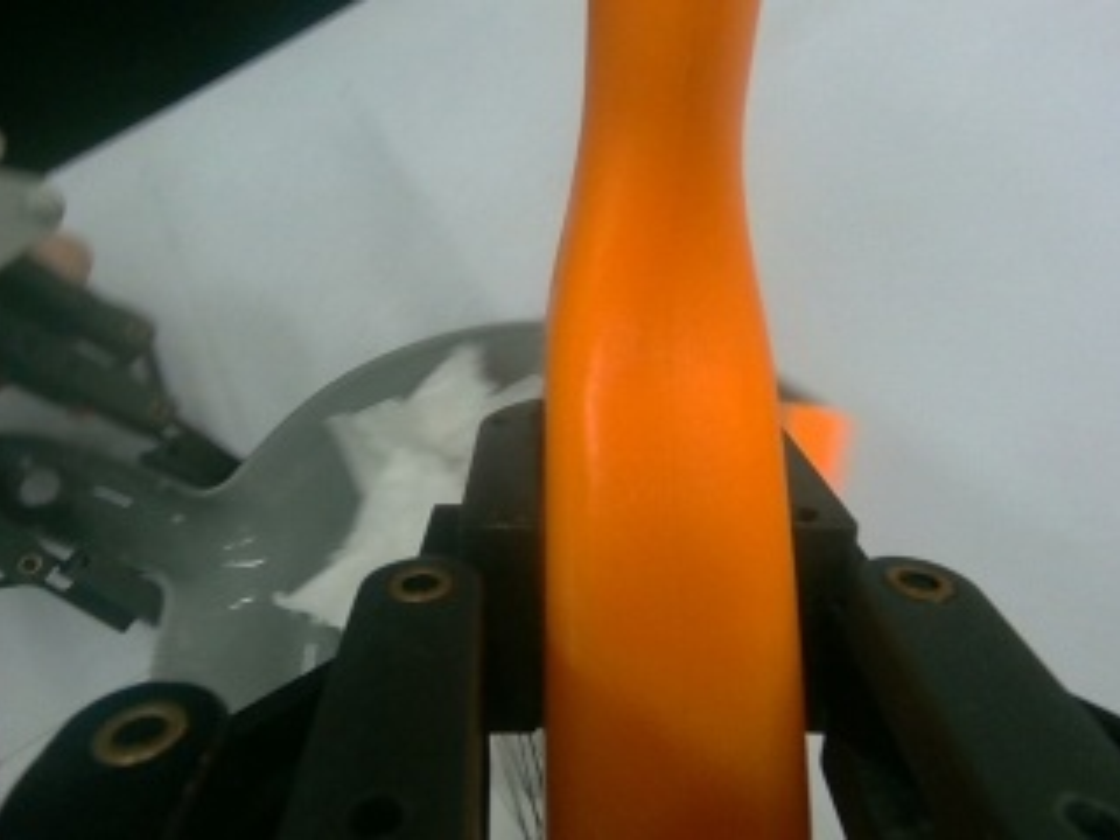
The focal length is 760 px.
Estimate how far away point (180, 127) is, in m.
0.351
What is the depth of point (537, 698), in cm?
7.8
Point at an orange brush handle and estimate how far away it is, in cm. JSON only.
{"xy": [673, 614], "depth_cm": 7.1}
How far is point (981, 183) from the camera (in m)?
0.238
